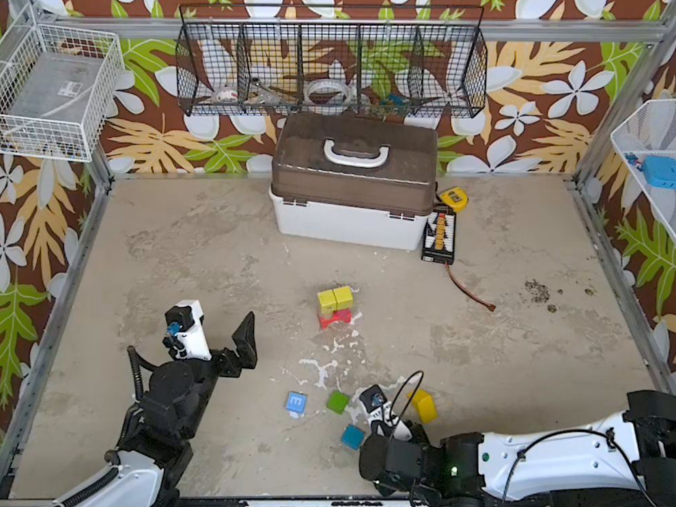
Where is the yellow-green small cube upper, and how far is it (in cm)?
(343, 296), 91.9 cm
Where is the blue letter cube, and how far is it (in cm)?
(296, 400), 86.9 cm
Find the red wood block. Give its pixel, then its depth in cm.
(338, 315), 94.9 cm
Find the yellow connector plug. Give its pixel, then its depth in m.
(455, 197), 1.160 m
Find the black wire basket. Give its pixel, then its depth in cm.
(244, 59), 98.3 cm
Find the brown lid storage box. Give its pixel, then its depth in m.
(364, 181), 0.935 m
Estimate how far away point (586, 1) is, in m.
0.927
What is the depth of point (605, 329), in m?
0.976
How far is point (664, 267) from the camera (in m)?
0.979
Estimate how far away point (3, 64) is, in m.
0.827
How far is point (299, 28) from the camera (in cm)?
92.4
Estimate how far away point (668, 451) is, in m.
0.504
